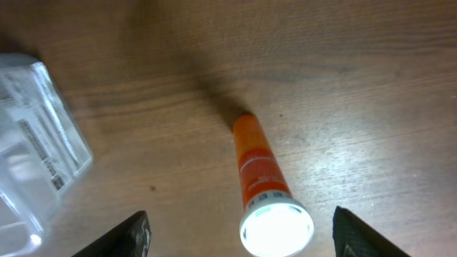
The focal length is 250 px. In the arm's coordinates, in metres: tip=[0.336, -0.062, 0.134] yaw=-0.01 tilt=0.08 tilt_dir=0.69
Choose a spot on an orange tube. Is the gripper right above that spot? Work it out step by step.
Orange tube: pixel (256, 166)
Where the gripper would land: (223, 114)
Offset right in the image ≈ 0.018 m
Offset up in the image ≈ -0.004 m
Image right, in the arm's axes = (cos(yaw), sin(yaw)) = (cos(-0.01), sin(-0.01)) = (1.000, -0.010)
Image up, in the arm's axes = (-sin(yaw), cos(yaw)) = (0.010, 1.000)
Move = offset right · image right + offset up · image up = 0.018 · (1.000, -0.010) + (-0.004) · (0.010, 1.000) = (0.018, -0.004) m
Goal = tip + move = (0.336, -0.062) + (0.018, -0.004) = (0.354, -0.066) m
Distance to move = √(0.018² + (-0.004)²) = 0.018 m
Lined up (within 0.02 m)? 0.018 < 0.02, so yes
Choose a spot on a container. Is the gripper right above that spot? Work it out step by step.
Container: pixel (31, 151)
Where the gripper would land: (223, 114)
Offset right in the image ≈ -0.132 m
Offset up in the image ≈ -0.004 m
Image right, in the arm's axes = (cos(yaw), sin(yaw)) = (cos(-0.01), sin(-0.01)) = (1.000, -0.010)
Image up, in the arm's axes = (-sin(yaw), cos(yaw)) = (0.010, 1.000)
Move = offset right · image right + offset up · image up = -0.132 · (1.000, -0.010) + (-0.004) · (0.010, 1.000) = (-0.132, -0.003) m
Goal = tip + move = (0.336, -0.062) + (-0.132, -0.003) = (0.204, -0.065) m
Distance to move = √((-0.132)² + (-0.003)²) = 0.132 m
Lined up (within 0.02 m)? 0.132 ≥ 0.02, so no
